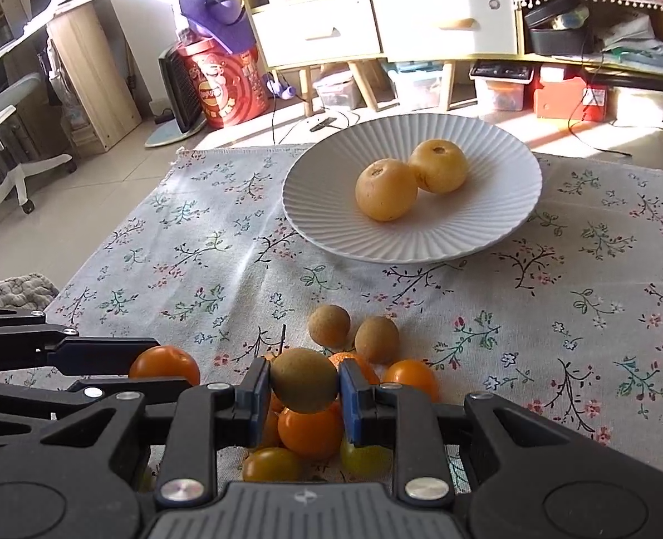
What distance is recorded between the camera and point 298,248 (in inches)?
12.86

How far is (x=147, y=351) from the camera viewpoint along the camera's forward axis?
17.2 cm

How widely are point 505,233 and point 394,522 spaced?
0.23m

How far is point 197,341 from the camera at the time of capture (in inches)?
11.01

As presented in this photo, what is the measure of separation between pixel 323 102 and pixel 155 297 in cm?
111.4

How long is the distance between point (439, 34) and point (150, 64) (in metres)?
1.29

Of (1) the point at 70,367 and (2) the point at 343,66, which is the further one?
(2) the point at 343,66

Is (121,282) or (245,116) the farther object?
(245,116)

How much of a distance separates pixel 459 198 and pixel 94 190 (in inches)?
56.81

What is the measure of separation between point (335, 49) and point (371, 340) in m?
1.08

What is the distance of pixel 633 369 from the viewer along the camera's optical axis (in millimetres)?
195

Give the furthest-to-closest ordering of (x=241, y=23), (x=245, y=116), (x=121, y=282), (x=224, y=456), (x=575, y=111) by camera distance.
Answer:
(x=245, y=116)
(x=241, y=23)
(x=575, y=111)
(x=121, y=282)
(x=224, y=456)

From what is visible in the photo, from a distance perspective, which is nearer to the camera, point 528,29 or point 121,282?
point 121,282

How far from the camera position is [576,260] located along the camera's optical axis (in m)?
0.26

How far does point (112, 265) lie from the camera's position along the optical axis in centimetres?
37.1

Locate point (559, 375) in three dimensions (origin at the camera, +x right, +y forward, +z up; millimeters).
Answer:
(131, 205, -59)

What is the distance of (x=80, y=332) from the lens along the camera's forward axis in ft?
1.00

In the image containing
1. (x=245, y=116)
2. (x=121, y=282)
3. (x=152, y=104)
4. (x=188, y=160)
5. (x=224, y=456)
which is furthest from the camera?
(x=152, y=104)

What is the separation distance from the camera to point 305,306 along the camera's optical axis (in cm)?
29.0

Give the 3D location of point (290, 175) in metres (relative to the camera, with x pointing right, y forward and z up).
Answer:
(-0.034, 0.346, 0.080)

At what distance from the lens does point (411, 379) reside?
0.21 metres

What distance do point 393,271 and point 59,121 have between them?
1.95 m

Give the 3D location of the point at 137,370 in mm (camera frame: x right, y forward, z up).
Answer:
(-83, 161, -44)
